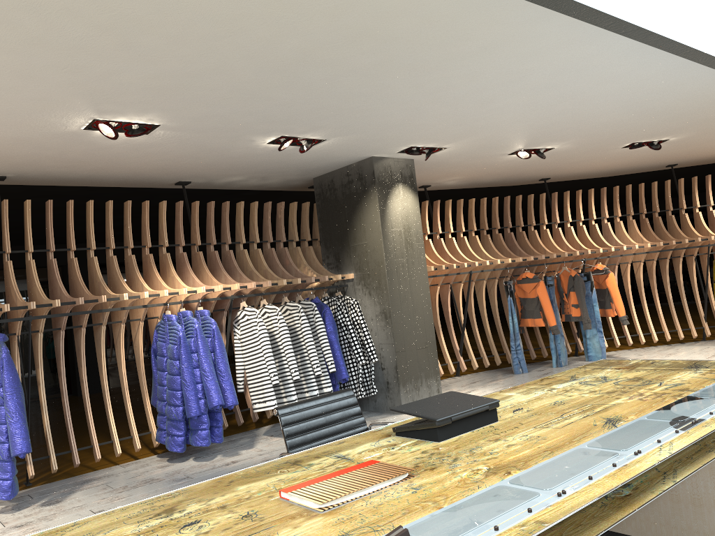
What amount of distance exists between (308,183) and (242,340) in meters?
2.48

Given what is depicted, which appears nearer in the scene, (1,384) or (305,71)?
(305,71)

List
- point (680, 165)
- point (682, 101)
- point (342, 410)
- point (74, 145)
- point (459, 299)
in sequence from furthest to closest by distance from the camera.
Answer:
point (680, 165) → point (459, 299) → point (682, 101) → point (74, 145) → point (342, 410)

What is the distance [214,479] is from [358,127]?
3.88m

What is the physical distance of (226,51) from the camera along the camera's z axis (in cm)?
353

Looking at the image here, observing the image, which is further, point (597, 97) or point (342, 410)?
point (597, 97)

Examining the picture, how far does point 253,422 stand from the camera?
7.11m

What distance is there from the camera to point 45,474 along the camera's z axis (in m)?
5.76

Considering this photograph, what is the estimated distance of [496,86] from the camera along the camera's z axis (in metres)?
4.76

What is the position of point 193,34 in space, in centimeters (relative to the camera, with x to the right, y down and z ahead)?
(-87, -117, 326)

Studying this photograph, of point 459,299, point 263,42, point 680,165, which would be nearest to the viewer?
point 263,42

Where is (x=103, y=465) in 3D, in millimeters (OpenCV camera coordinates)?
(-2400, 1966, 5854)

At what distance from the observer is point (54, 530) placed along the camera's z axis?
178cm

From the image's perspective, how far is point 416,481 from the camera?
184cm

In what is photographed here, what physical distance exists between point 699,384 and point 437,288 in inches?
233

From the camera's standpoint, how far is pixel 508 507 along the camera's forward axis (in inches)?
60.6

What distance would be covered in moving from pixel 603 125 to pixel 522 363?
11.1 feet

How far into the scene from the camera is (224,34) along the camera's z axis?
10.8 feet

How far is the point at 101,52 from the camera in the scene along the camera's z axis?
3354 millimetres

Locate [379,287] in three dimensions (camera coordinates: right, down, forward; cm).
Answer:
(24, 33, 672)

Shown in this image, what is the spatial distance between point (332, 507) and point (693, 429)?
1.24m

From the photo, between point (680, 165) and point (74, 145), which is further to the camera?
point (680, 165)

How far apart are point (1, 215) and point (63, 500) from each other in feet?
8.45
